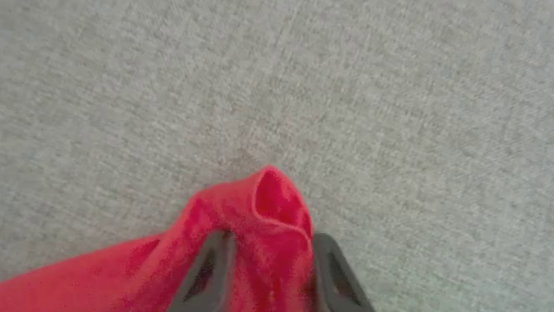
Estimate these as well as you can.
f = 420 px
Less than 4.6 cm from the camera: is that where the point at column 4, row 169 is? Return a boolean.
false
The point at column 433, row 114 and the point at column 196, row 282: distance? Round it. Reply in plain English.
The straight-line distance between the point at column 433, row 114 and the point at column 196, row 282 is 8 cm.
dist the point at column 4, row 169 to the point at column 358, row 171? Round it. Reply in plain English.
Between the point at column 4, row 169 and the point at column 358, row 171, the distance is 9 cm.
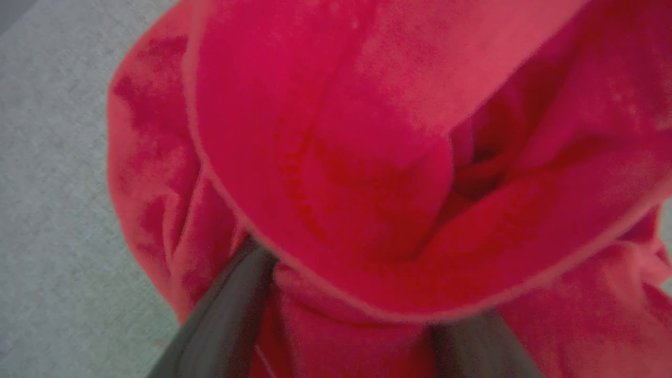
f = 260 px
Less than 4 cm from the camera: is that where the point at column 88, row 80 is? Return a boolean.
false
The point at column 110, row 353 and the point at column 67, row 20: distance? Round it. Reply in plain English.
The straight-line distance between the point at column 110, row 353 and the point at column 67, row 20 is 14 cm.
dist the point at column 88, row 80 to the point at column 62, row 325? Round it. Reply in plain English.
Between the point at column 88, row 80 and the point at column 62, row 325, the distance is 10 cm.
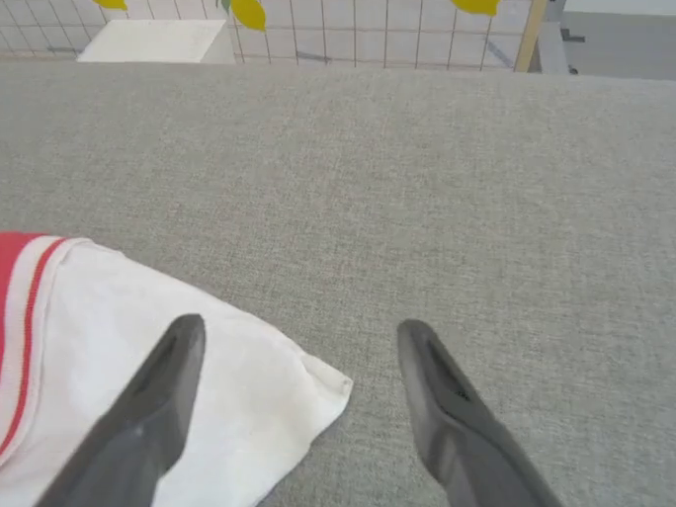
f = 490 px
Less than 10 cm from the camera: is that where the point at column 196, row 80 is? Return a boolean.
false
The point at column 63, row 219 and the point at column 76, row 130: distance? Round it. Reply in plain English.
The straight-line distance between the point at column 63, row 219 and the point at column 76, row 130 is 8 cm.
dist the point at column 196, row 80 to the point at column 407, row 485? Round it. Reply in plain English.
Between the point at column 196, row 80 and the point at column 407, row 485, the distance is 26 cm.
